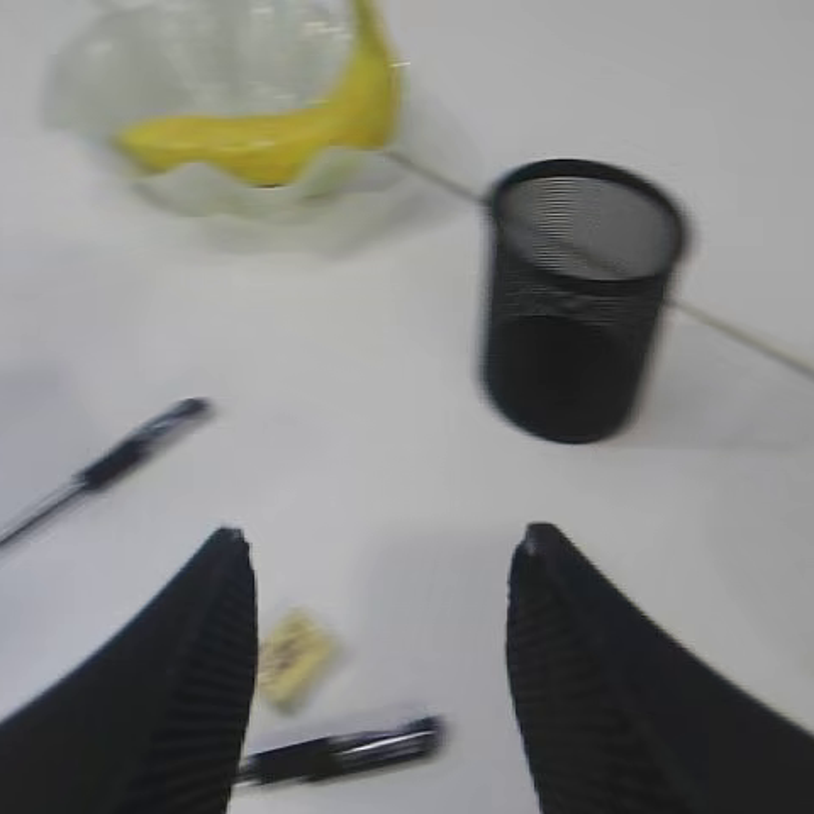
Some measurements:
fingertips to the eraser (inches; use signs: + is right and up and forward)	[-1.1, -5.9, +5.5]
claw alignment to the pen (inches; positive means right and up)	[-0.4, -6.6]
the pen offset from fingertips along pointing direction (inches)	4.4
